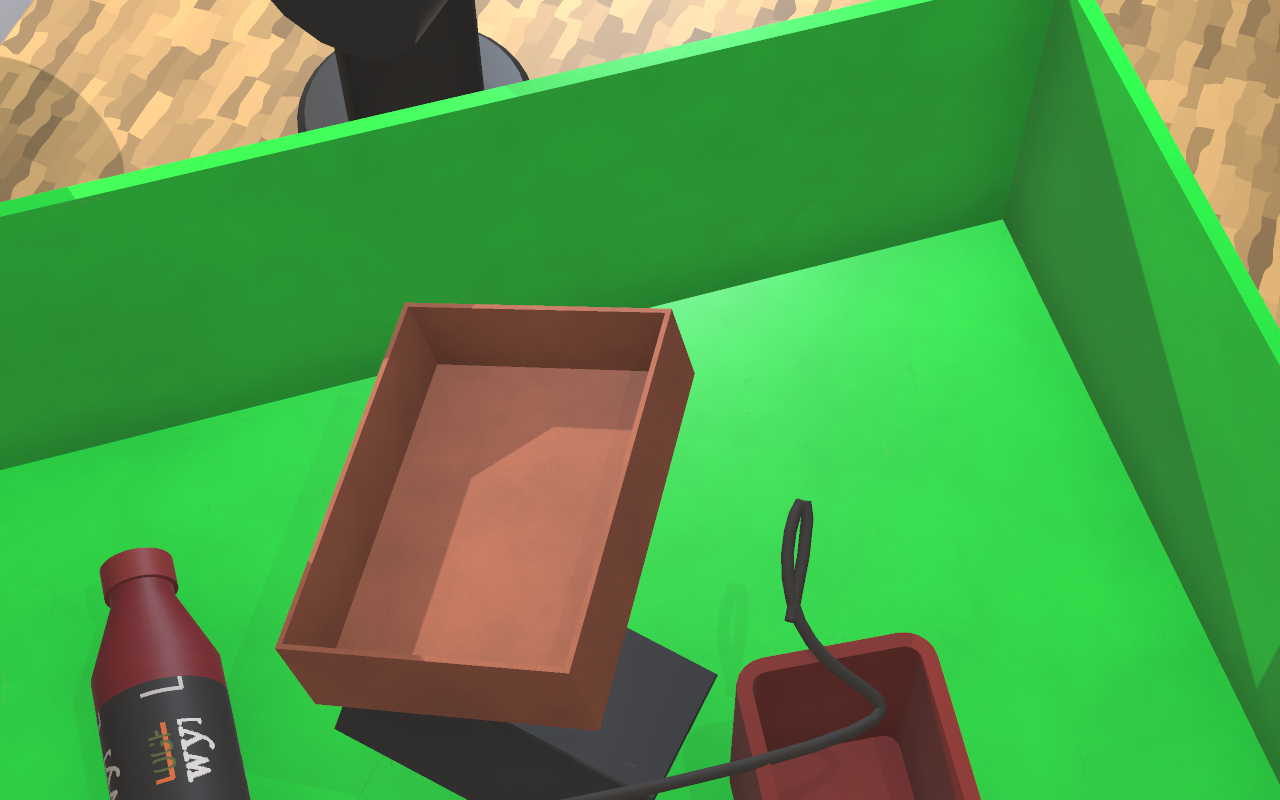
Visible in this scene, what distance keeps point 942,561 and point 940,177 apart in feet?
0.583

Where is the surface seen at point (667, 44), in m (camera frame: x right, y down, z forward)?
(0.014, -0.179, 1.045)

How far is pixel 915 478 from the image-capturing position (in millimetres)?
907

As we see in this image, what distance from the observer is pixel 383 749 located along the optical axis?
78.1 centimetres

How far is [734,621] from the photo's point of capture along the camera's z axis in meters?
0.871

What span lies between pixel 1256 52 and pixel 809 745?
0.484 metres

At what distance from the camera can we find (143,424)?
3.004 feet

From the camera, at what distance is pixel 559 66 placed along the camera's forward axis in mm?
1038

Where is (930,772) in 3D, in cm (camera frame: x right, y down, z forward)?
(11.0, 14.1, 78.7)

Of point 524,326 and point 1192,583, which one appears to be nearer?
point 524,326

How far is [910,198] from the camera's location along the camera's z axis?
0.945 metres

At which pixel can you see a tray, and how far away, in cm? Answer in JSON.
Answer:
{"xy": [493, 514], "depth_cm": 78.1}

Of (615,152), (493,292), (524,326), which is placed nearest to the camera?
(524,326)

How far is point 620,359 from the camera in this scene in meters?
0.803

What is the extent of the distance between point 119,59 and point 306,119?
5.12 inches

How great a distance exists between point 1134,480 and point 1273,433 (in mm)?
147

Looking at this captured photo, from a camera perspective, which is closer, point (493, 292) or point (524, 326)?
point (524, 326)

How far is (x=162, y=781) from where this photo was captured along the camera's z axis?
78.0 cm
